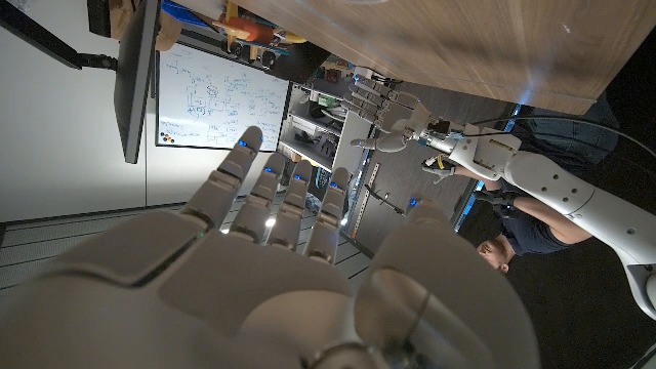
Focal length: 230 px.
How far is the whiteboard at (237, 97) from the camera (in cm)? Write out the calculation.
Actual size ≈ 110.5 cm
Endpoints: (158, 94), (284, 100)
Size in the image = √((284 − 158)² + (100 − 94)²) = 126 px
Depth = focal length × actual size / size in the image = 230 × 110.5 / 126 = 201.7 cm
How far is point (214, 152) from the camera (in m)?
2.448
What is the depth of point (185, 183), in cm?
239.2
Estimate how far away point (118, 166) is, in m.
1.982
